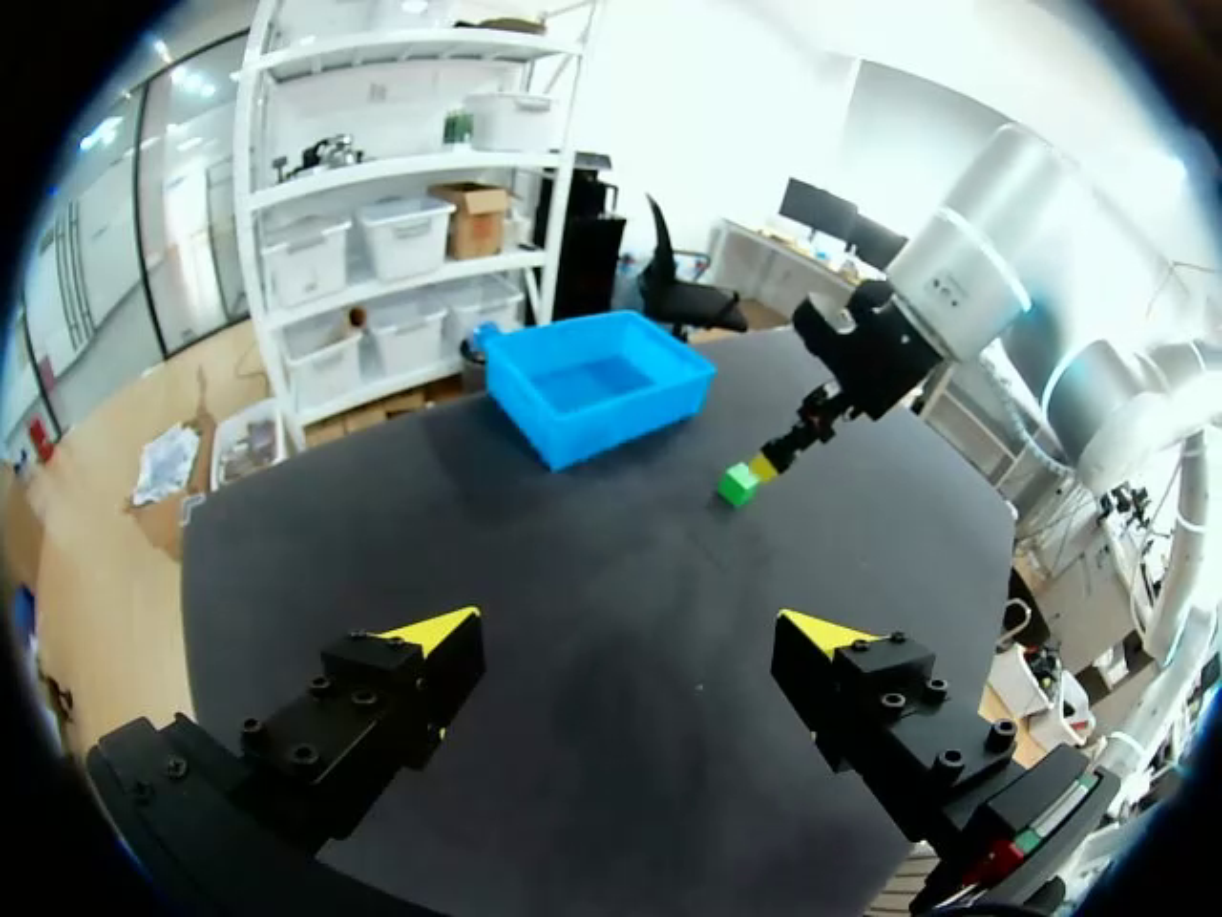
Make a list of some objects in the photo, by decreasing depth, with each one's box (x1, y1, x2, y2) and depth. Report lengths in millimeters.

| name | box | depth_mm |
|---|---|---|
| white desk | [706, 218, 853, 317] | 2907 |
| black computer monitor | [781, 180, 857, 241] | 2441 |
| black computer monitor | [848, 214, 907, 269] | 2271 |
| black office chair | [638, 197, 748, 340] | 1568 |
| clear plastic storage box | [433, 275, 525, 348] | 1532 |
| brown cardboard box | [380, 388, 426, 418] | 1446 |
| brown cardboard box | [344, 403, 386, 434] | 1344 |
| white metal shelf | [298, 357, 462, 426] | 1279 |
| brown cardboard box | [306, 418, 346, 447] | 1260 |
| clear plastic storage box | [369, 290, 456, 374] | 1241 |
| brown cardboard box | [430, 181, 510, 260] | 1154 |
| clear plastic storage box | [284, 315, 361, 407] | 1051 |
| white metal shelf | [265, 248, 546, 331] | 991 |
| clear plastic storage box | [357, 197, 456, 281] | 964 |
| blue plastic bin | [475, 311, 716, 470] | 505 |

